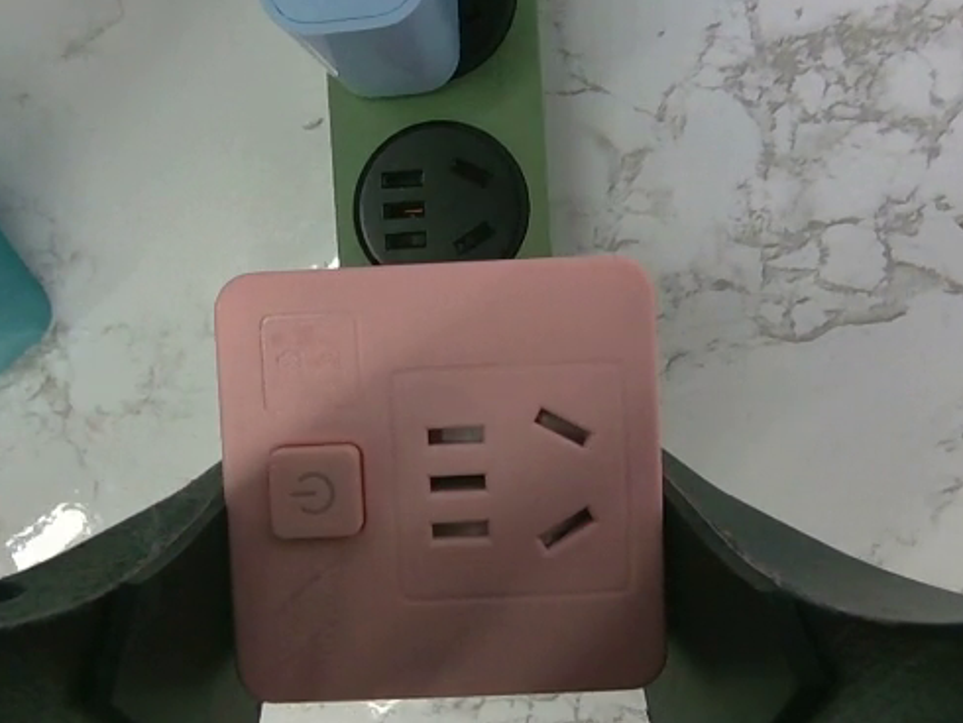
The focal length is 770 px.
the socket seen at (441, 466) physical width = 5.9 centimetres
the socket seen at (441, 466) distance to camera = 10.2 centimetres
